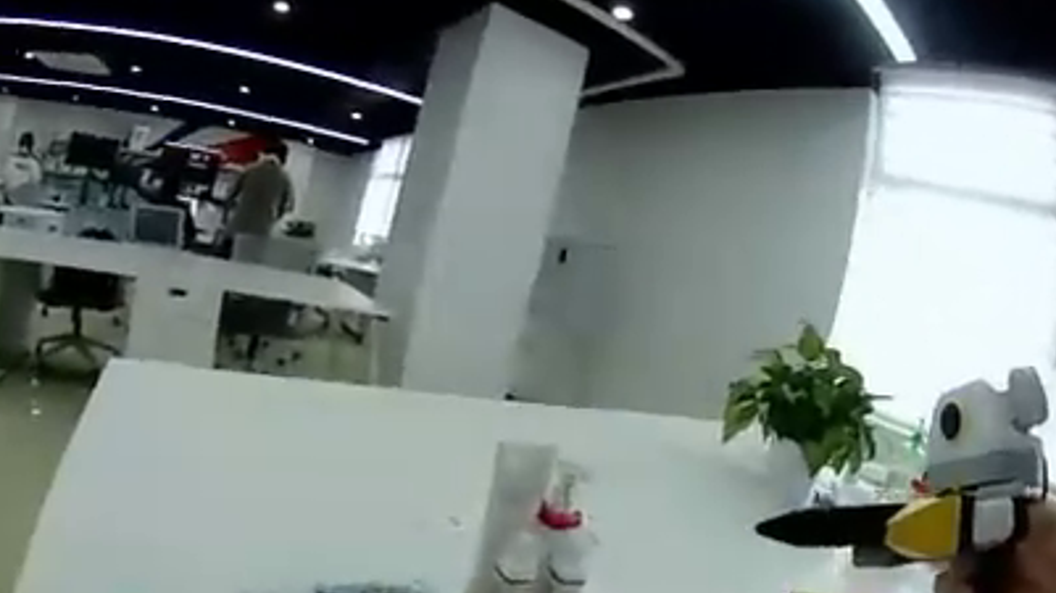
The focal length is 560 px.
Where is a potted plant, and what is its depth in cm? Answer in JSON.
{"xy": [804, 396], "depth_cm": 99.5}
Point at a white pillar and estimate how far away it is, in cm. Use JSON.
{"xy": [488, 151], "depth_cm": 282.6}
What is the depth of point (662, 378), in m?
3.091
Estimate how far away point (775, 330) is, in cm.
251.5
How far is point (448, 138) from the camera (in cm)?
282.6
